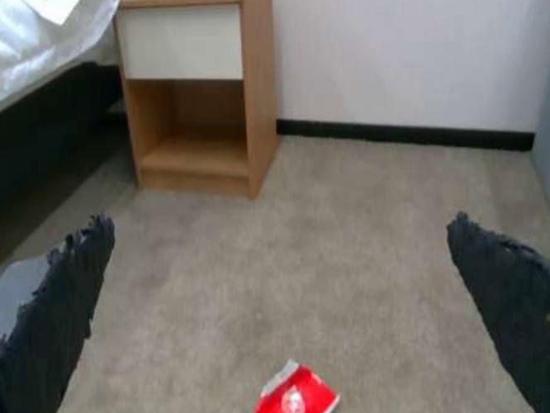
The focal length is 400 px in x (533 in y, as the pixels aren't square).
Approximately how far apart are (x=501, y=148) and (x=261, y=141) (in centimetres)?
78.6

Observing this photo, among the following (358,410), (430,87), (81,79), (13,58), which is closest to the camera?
(358,410)

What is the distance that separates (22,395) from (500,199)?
1.27 m

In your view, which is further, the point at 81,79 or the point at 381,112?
the point at 381,112

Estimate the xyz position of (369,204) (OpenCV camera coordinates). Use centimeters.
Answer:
(26.7, -0.2, 116.7)

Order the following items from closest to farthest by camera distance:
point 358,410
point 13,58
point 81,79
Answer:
point 358,410 < point 13,58 < point 81,79

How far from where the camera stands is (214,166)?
1.24m

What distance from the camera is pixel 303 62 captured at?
4.685 ft

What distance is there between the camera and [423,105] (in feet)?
4.53

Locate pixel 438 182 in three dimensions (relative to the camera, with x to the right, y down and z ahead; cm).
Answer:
(48.6, -5.1, 123.4)

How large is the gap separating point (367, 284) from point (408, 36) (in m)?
0.69

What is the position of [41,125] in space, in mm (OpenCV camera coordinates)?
(-598, -157, 990)

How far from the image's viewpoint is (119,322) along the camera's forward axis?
33.94 inches

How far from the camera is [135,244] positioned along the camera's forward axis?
3.513ft

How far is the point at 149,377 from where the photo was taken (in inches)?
29.76

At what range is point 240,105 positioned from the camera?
1.41 meters

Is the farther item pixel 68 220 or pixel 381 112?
pixel 381 112

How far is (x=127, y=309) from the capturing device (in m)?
0.89

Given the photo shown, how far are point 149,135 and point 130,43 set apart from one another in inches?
9.92

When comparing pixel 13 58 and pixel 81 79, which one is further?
pixel 81 79

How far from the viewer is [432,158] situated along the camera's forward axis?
134.3cm

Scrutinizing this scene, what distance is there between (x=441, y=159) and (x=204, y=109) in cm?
81.1

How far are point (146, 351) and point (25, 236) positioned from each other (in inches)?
22.83
